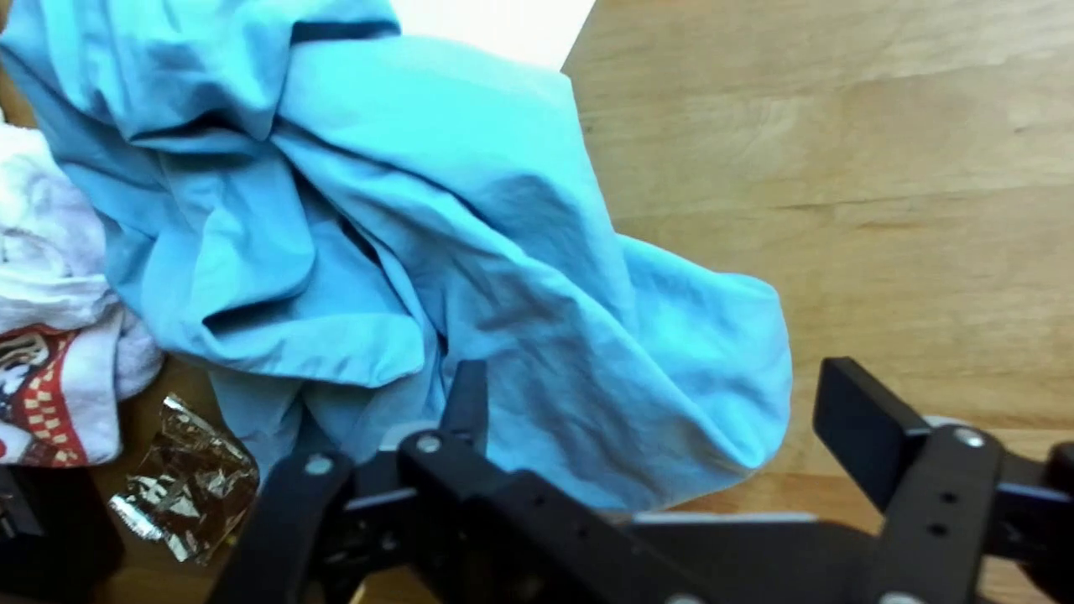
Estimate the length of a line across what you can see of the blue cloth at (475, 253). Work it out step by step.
True size ~ 30.9 cm
Edges: (102, 219), (758, 279)
Size in pixels = sqrt((758 - 102)**2 + (279 - 219)**2) = 659 px
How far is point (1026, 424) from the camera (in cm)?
27.8
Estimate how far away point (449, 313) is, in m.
0.288
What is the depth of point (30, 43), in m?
0.216
